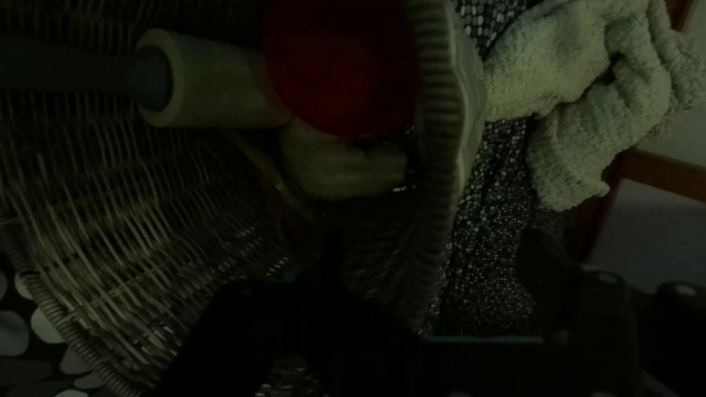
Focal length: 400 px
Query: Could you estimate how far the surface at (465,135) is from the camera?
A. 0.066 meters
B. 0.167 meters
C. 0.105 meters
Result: C
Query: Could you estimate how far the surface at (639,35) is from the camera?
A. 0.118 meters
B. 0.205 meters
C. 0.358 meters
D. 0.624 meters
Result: D
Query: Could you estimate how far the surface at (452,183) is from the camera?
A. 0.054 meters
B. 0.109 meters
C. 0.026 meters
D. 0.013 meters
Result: B
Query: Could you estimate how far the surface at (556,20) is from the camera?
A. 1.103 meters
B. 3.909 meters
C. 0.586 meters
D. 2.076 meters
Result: C
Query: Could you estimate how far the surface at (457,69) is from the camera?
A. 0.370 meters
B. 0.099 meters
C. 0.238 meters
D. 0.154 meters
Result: B
